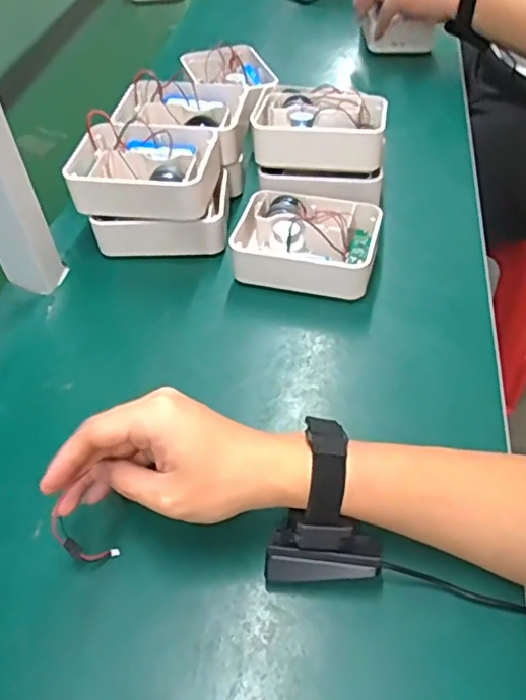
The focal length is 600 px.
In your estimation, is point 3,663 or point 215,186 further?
point 215,186

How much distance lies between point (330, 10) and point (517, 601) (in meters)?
0.939

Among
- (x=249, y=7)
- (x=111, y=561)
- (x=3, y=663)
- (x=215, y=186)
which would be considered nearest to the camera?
(x=3, y=663)

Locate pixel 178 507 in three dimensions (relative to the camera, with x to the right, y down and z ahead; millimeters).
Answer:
(-50, 93, 349)

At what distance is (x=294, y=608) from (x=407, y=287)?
0.323 meters

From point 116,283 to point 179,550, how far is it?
28.7 centimetres

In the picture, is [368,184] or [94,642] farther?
[368,184]

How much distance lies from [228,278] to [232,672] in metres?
0.348

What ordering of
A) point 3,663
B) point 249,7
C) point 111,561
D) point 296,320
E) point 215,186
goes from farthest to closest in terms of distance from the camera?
point 249,7 → point 215,186 → point 296,320 → point 111,561 → point 3,663

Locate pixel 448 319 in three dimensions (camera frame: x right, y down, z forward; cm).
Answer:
(16.8, -2.7, 54.3)

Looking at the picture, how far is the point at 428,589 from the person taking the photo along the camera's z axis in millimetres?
369

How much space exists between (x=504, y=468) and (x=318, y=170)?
360mm

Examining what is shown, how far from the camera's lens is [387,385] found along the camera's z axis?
0.497 m

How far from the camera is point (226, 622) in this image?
0.362 m

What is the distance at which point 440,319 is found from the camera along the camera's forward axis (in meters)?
0.545

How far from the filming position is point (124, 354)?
529 mm

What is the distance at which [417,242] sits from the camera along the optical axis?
0.606 metres

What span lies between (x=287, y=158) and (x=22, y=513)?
1.331 feet

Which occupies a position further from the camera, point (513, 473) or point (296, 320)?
point (296, 320)

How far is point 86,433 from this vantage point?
1.148 feet

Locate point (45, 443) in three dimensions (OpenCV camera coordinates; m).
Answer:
(-0.164, 0.071, 0.452)

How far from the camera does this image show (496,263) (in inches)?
42.01

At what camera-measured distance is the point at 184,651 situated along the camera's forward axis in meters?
0.352
